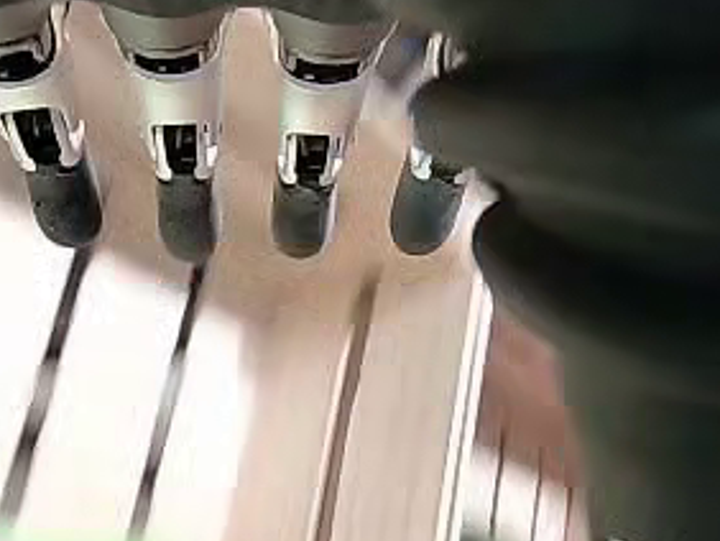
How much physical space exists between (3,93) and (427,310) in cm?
35.2

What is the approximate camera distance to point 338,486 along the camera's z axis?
436 mm

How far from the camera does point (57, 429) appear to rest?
0.38 metres

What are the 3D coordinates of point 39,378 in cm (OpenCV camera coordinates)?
(-16.0, 5.3, 38.1)

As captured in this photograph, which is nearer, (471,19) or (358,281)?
(471,19)

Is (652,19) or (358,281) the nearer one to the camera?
(652,19)

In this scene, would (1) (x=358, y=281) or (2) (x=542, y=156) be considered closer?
(2) (x=542, y=156)

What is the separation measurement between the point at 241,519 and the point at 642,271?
16.96 inches

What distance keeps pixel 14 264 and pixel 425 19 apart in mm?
357

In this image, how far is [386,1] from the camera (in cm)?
7.1

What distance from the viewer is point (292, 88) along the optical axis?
0.495 feet

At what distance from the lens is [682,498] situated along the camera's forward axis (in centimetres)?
7.6

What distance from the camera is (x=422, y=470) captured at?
411mm

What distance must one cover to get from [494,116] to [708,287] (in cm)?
2.1

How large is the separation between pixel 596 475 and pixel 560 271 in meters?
0.02

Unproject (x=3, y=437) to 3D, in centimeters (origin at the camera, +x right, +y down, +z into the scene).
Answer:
(-17.1, 7.9, 36.1)

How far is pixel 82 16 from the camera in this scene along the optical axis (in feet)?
1.15

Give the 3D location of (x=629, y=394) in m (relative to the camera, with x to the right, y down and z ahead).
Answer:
(0.023, 0.011, 0.072)

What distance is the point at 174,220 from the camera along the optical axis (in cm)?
16.9

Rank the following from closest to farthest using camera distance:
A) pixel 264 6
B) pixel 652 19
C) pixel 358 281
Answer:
1. pixel 652 19
2. pixel 264 6
3. pixel 358 281

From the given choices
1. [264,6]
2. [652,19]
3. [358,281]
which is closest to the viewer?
[652,19]

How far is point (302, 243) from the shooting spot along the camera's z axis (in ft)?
0.60

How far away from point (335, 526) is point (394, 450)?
0.175 feet
